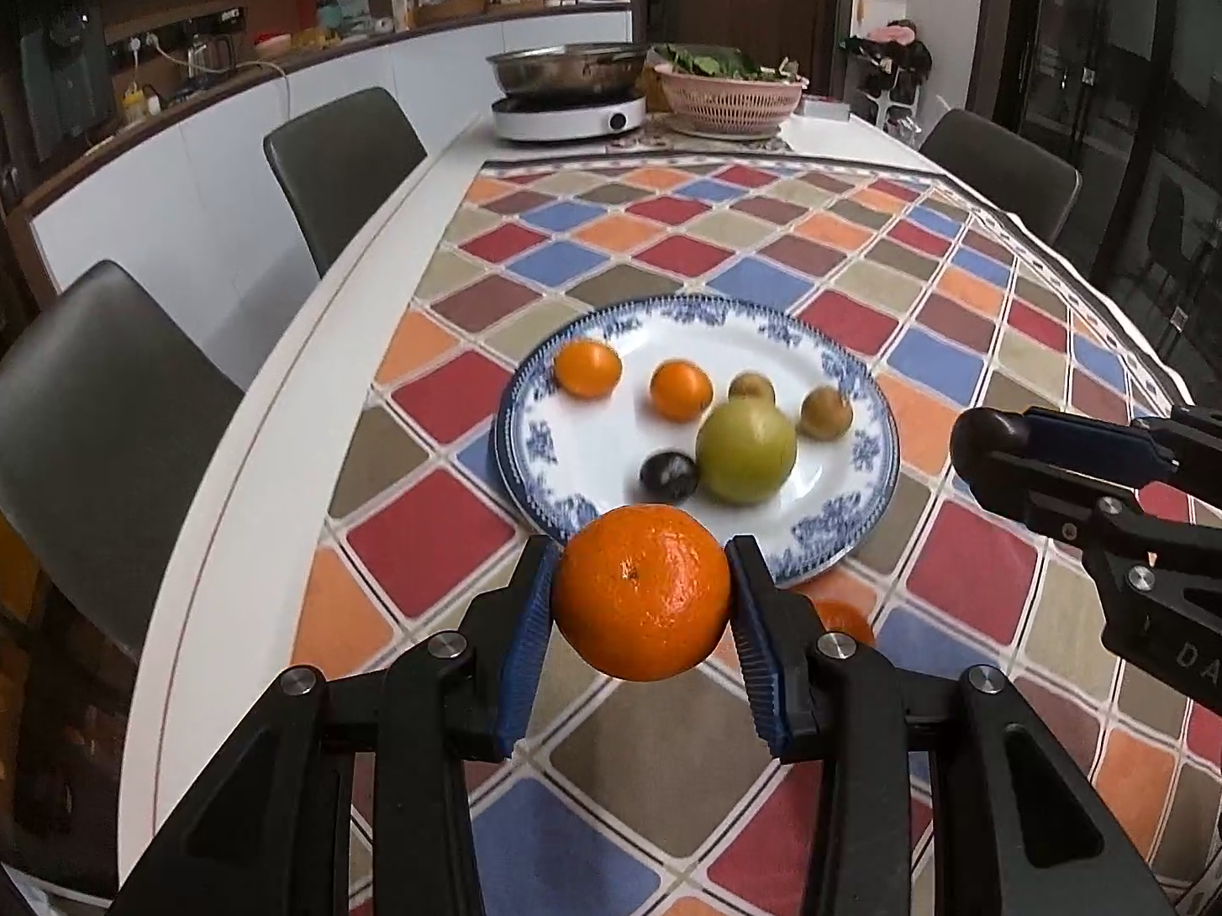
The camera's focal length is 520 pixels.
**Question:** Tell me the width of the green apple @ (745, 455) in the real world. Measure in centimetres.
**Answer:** 4.7 cm.

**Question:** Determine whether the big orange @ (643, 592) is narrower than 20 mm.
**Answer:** No.

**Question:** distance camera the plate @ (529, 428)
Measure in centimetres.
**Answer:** 27.0 cm.

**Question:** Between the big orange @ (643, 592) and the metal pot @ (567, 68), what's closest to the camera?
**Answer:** The big orange.

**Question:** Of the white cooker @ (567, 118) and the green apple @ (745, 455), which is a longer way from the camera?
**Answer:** The white cooker.

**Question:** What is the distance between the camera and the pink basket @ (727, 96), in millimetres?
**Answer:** 630 mm.

